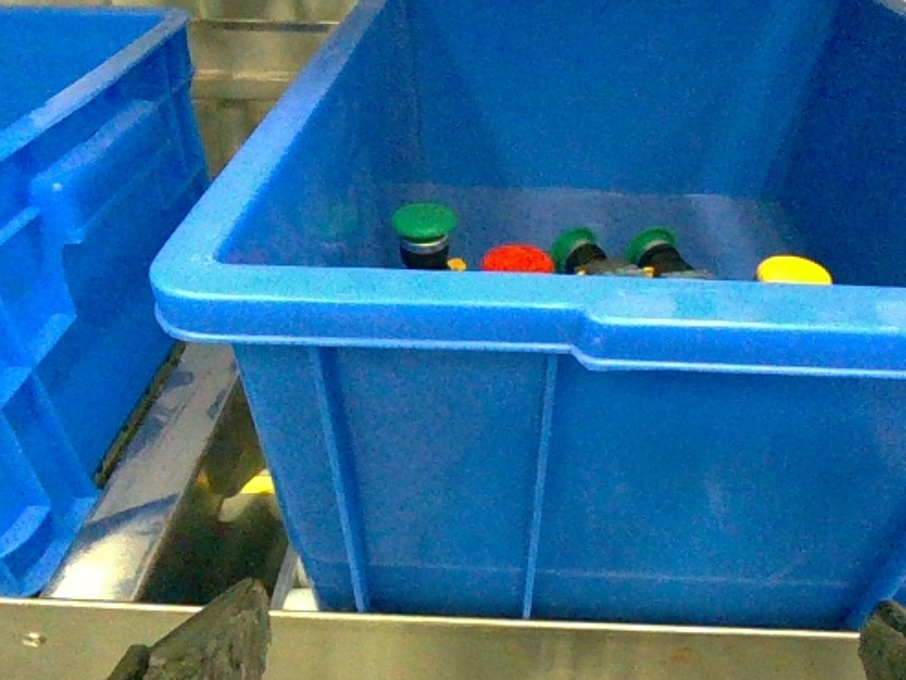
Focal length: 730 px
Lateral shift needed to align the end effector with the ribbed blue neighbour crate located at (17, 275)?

left by 19.6 cm

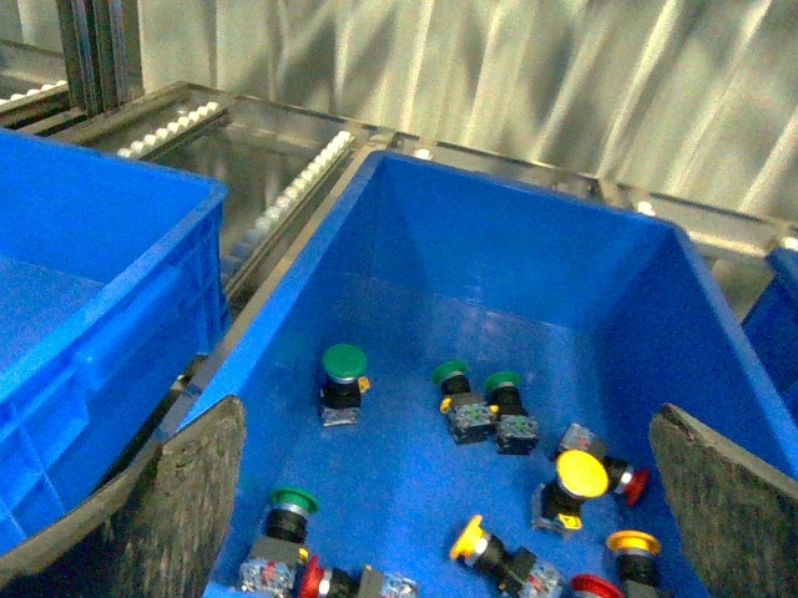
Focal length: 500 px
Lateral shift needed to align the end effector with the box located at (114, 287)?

left by 19.6 cm

